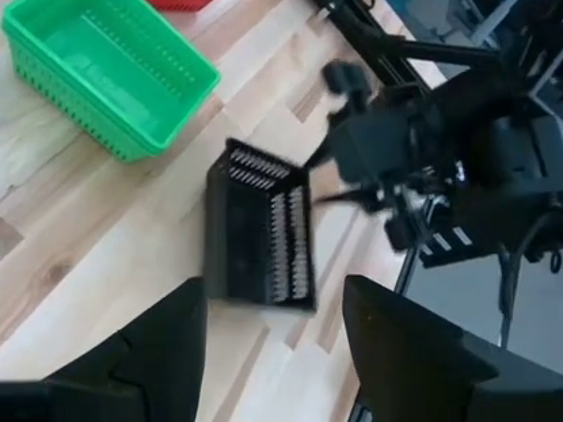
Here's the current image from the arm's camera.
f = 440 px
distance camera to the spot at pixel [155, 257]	39.3cm
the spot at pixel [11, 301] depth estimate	30.7cm
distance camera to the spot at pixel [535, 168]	29.4cm
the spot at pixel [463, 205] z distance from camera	32.1cm
